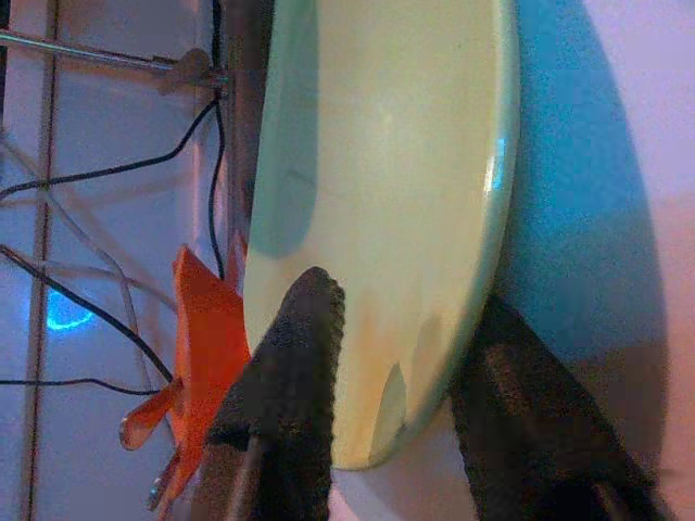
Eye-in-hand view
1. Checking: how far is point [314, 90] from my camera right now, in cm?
21.1 cm.
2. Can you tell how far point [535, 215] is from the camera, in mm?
Depth: 85 mm.
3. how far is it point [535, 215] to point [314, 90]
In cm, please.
That's roughly 15.6 cm.
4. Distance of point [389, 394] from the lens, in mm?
It's about 114 mm away.
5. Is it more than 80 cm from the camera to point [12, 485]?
No
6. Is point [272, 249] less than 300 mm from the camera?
Yes
